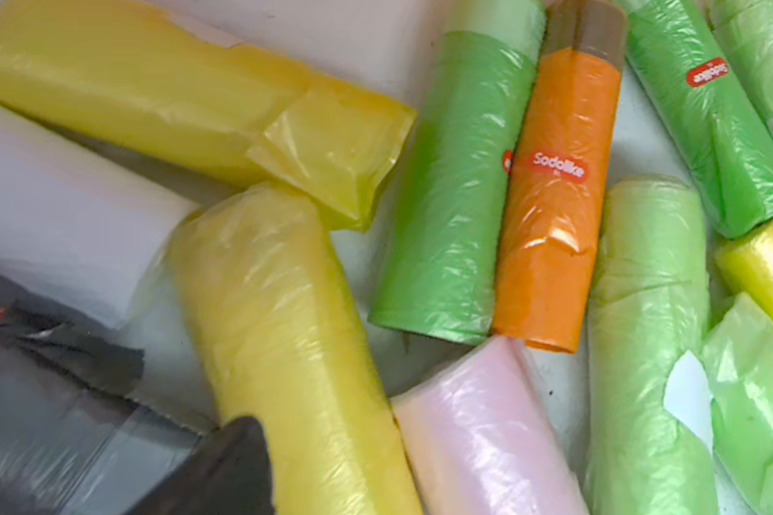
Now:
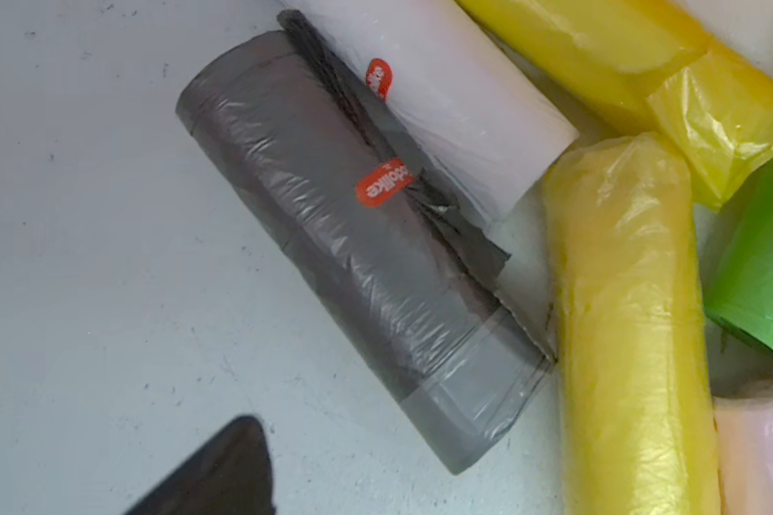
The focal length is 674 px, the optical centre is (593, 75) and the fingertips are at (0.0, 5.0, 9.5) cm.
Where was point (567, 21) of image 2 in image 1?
[151, 99]
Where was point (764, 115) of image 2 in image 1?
[376, 133]
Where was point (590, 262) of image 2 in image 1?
[224, 325]
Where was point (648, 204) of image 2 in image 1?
[274, 251]
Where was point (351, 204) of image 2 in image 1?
out of view
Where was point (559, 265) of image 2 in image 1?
[198, 338]
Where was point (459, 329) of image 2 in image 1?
[89, 445]
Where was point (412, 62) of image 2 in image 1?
out of view
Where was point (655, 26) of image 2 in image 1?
[249, 80]
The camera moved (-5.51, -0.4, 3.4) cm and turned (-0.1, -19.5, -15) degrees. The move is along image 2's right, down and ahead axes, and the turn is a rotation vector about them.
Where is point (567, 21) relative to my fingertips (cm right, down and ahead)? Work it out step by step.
Match in image 1: (151, 99)
Lens distortion: small
Without the rotation = (151, 99) rotated by (0.1, 19.5, 15) degrees = (433, 23)
Disparity in x = 433 - 567 = -134 px
Pixels from centre = 433 - 593 = -160 px
Depth = (focal length · move right - pixels from centre · move ahead) / disparity = (674 · (-5.51) - (-160) · 3.4) / (-134) = (-3713.74 - (-544)) / (-134) = -3169.74 / (-134) = 23.7 cm
Right of the camera = (x - centre x) · depth / focal length = (567 - 593) · 23.7 / 674 = -0.9 cm
Down from the camera = (y - centre y) · depth / focal length = (21 - 75) · 23.7 / 674 = -1.9 cm
Offset = (right, down, depth) - fingertips = (-0.9, -1.9, 23.7) - (0.0, 5.0, 9.5) = (-0.9, -6.9, 14.2) cm
Would closing now pinch that exact spot? no
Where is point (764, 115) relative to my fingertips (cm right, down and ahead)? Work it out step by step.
Match in image 1: (376, 133)
Lens distortion: small
Without the rotation = (376, 133) rotated by (0.1, 19.5, 15) degrees = (603, 103)
Disparity in x = 603 - 764 = -161 px
Pixels from centre = 603 - 593 = 10 px
Depth = (focal length · move right - pixels from centre · move ahead) / disparity = (674 · (-5.51) - 10 · 3.4) / (-161) = (-3713.74 - 34) / (-161) = -3747.74 / (-161) = 23.3 cm
Right of the camera = (x - centre x) · depth / focal length = (764 - 593) · 23.3 / 674 = 5.9 cm
Down from the camera = (y - centre y) · depth / focal length = (115 - 75) · 23.3 / 674 = 1.4 cm
Offset = (right, down, depth) - fingertips = (5.9, 1.4, 23.3) - (0.0, 5.0, 9.5) = (5.9, -3.6, 13.8) cm
Would closing now pinch that exact spot? no
